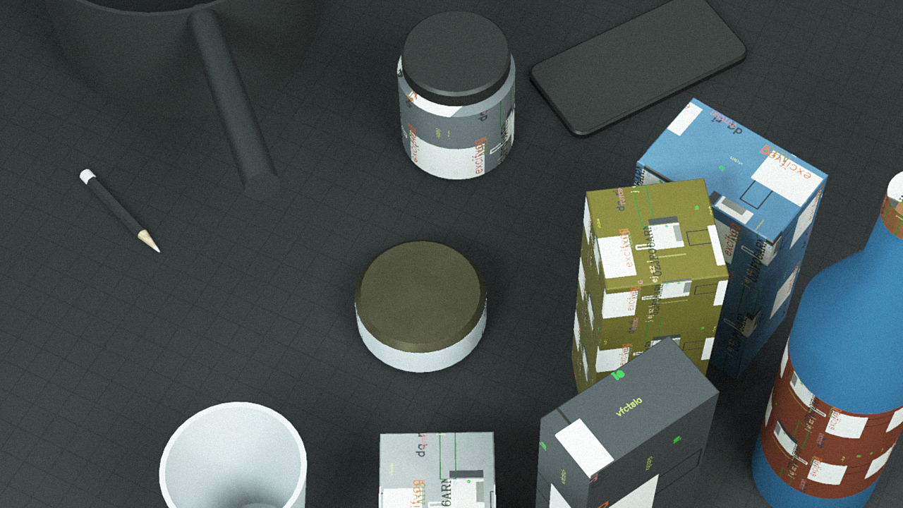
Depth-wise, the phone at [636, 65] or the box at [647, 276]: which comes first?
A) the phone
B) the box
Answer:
B
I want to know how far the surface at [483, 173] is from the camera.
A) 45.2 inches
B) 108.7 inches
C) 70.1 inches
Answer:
A
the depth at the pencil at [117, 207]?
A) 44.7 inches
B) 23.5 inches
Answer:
A
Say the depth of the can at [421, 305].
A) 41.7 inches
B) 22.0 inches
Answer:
A
